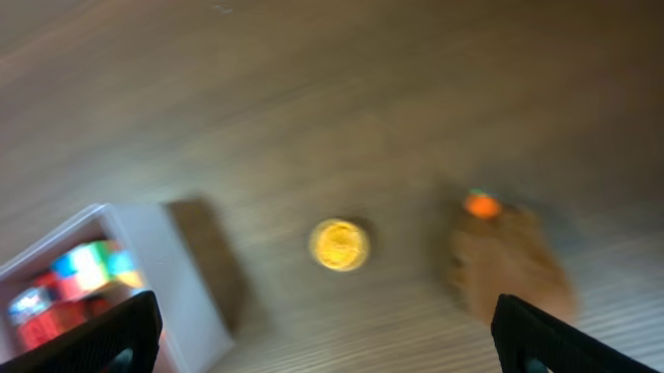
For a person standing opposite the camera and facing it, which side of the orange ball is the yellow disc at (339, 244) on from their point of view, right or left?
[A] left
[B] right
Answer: [B] right
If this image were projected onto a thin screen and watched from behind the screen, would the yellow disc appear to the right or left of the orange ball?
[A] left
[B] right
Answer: [B] right
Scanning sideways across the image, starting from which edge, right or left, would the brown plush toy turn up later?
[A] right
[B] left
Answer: [B] left
